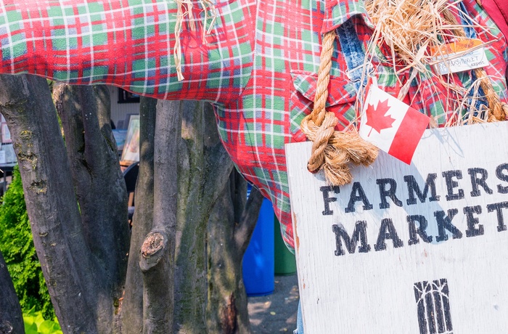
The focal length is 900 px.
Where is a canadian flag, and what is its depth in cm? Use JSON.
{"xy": [392, 124], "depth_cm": 170.2}
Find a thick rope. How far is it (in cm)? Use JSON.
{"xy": [326, 135], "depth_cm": 166.2}
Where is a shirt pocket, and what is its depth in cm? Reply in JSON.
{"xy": [333, 101], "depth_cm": 172.2}
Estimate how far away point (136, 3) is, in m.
1.615
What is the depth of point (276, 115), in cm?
172.2
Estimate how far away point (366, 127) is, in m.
1.711
